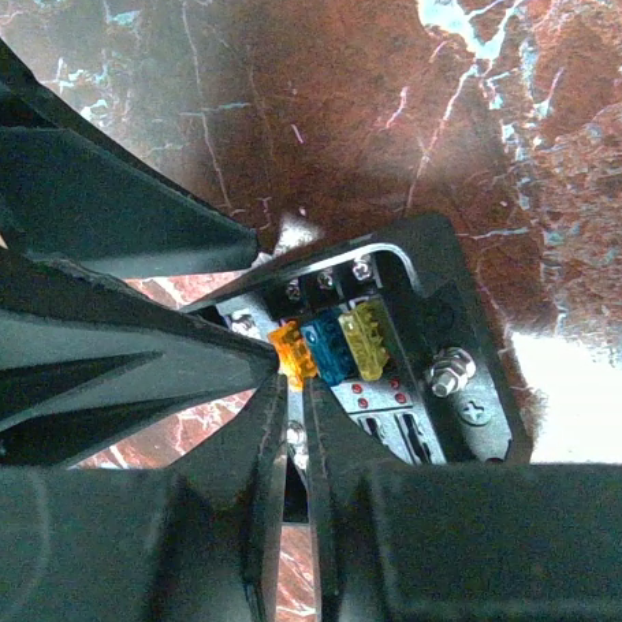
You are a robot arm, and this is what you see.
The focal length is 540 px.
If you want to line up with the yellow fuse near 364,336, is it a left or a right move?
right

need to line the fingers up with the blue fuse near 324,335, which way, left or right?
right

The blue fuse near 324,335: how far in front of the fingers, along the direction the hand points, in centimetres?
0.8 centimetres

